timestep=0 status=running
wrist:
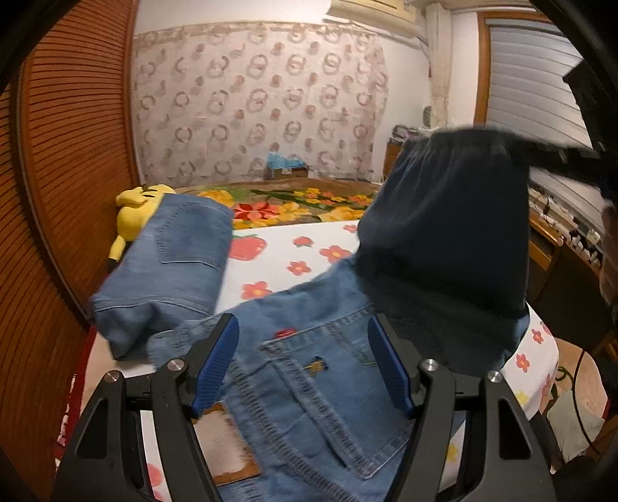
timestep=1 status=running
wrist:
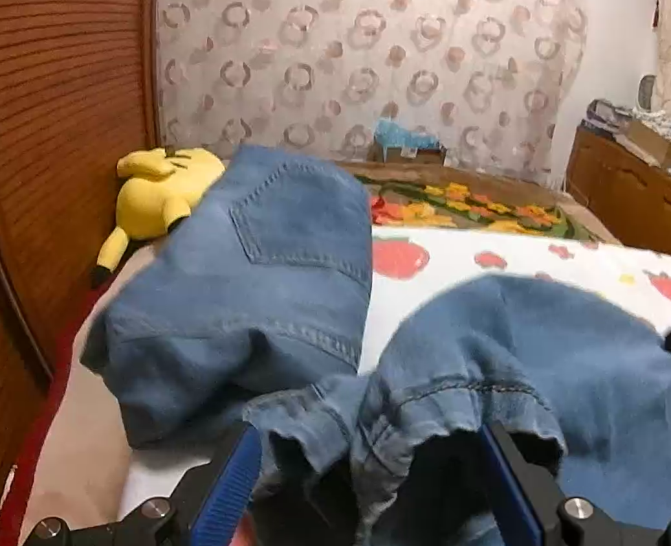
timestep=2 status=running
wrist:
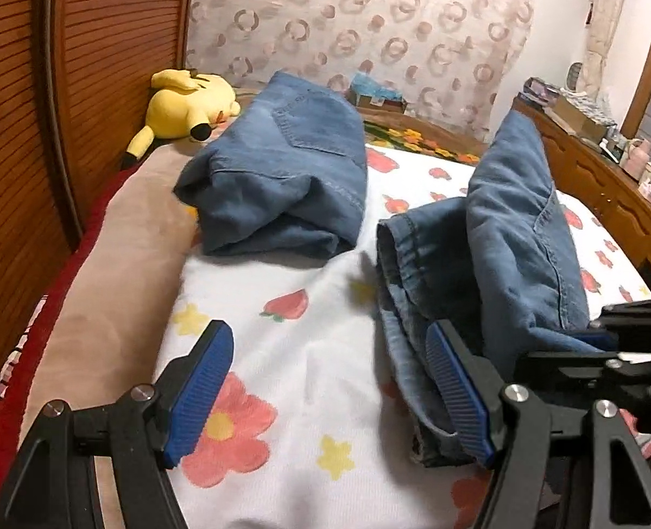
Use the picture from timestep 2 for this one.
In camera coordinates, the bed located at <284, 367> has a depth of 0.7 feet.
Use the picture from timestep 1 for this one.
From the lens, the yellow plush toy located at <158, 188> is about 2.7 feet away.
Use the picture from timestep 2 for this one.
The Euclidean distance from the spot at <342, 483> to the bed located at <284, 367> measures 0.3 feet.
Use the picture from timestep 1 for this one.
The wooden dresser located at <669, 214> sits 4.3 feet from the camera.
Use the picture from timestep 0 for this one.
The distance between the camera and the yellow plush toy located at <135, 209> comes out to 2.5 feet.
